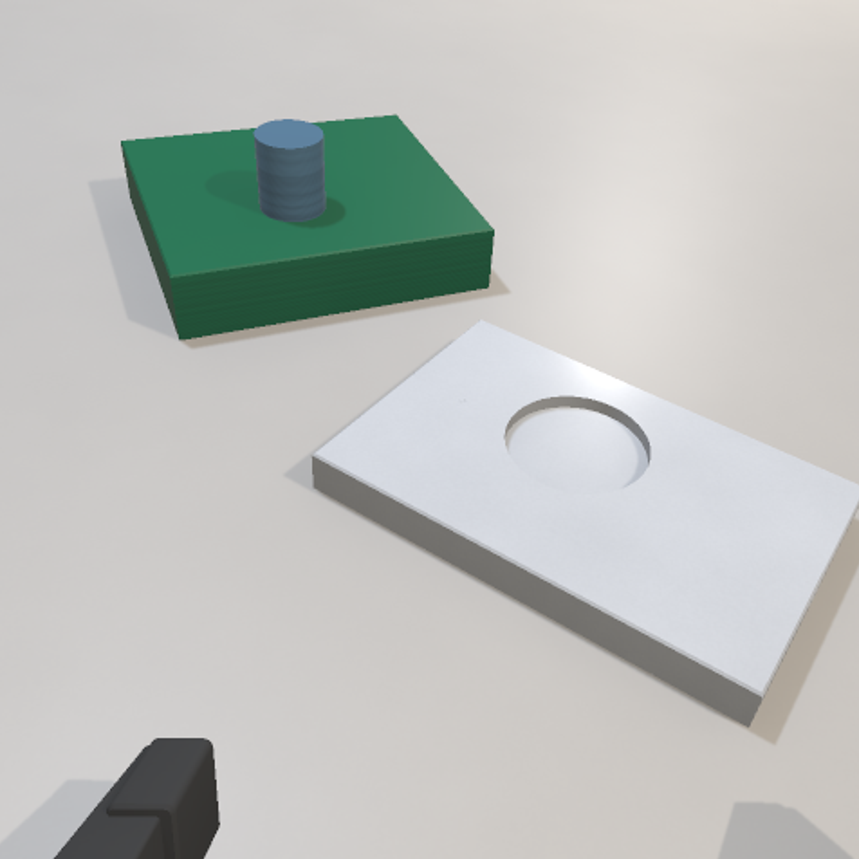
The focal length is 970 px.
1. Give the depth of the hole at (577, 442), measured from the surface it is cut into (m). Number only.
0.003
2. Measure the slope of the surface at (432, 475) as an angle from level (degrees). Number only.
0
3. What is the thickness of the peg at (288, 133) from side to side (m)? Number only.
0.018
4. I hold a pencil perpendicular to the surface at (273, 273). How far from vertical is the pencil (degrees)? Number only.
90
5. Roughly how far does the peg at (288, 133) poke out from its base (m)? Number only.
0.021
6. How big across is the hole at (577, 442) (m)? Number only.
0.033
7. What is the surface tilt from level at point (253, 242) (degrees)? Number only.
0
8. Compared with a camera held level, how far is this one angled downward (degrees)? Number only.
41
